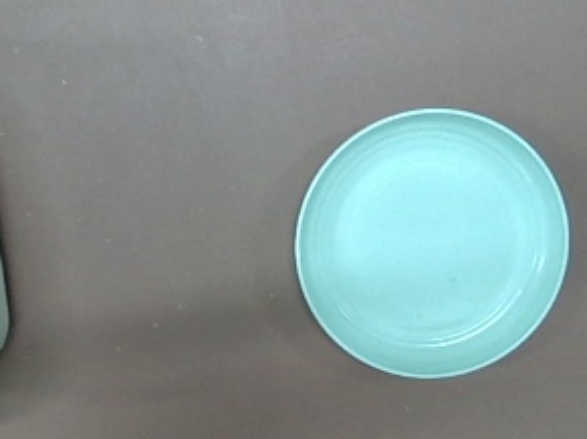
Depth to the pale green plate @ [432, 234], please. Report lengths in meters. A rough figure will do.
Looks like 0.59 meters.
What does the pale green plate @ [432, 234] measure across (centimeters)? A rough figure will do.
20 centimeters or so.
